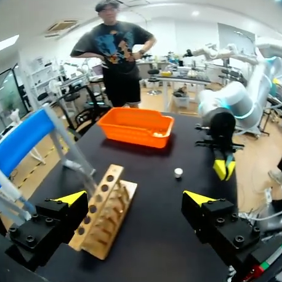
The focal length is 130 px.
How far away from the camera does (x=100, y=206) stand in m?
0.251

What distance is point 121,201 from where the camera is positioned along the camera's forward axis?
0.298 m

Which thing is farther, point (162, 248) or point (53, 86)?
point (53, 86)

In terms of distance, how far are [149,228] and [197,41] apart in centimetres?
517.9

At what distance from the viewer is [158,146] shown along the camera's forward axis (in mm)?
497

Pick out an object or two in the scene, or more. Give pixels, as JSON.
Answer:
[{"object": "rack", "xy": [103, 210]}]

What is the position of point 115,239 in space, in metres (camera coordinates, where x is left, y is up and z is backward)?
(0.061, -0.248, -0.255)

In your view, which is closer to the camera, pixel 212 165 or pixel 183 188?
pixel 183 188

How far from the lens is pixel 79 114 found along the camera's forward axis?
128.8cm

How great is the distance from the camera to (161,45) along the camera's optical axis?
3.838m

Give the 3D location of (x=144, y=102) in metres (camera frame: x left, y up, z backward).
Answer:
(-0.079, 0.834, -2.754)

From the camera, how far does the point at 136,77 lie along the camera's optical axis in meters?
1.266

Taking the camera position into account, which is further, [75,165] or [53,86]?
[53,86]

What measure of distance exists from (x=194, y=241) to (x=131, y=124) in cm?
54.9

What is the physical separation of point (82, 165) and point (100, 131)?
27.3 centimetres

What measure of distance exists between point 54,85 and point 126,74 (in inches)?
82.88

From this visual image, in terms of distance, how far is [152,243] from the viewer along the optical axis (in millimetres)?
245

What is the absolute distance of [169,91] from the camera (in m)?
3.302
